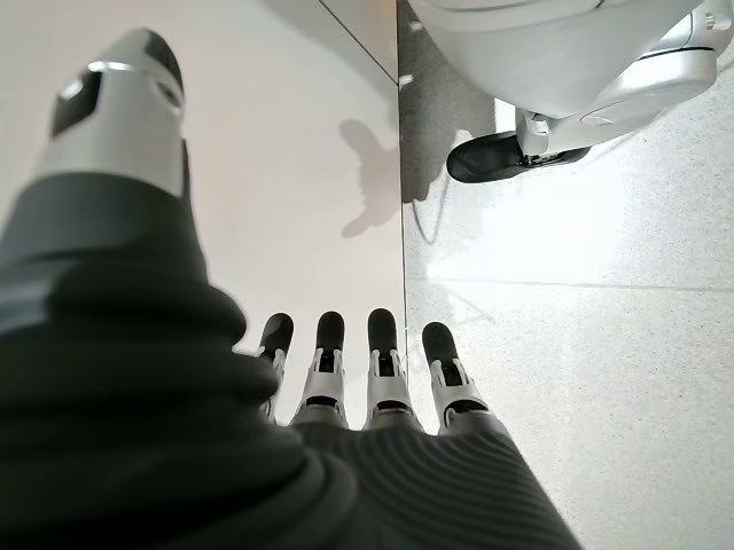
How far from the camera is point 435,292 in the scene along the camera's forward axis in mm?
605

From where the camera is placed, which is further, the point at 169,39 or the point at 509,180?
the point at 509,180

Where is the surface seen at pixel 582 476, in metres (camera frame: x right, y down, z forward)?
(0.347, 0.322, 0.537)

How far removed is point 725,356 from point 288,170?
0.61 m

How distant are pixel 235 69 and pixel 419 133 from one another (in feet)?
1.36

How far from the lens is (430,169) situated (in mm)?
570

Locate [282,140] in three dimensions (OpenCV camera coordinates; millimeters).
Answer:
(-42, -80, 250)

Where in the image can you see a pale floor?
[574,345]

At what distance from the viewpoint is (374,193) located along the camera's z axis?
1.403 ft

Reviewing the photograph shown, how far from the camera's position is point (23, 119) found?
11.2cm

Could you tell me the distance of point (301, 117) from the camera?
27.3 centimetres

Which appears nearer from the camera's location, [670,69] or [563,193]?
[670,69]

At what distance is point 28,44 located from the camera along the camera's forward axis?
0.11 metres

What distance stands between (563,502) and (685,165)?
0.50 metres

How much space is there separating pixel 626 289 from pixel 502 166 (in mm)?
243

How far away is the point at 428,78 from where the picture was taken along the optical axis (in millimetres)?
551

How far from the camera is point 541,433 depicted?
0.55m
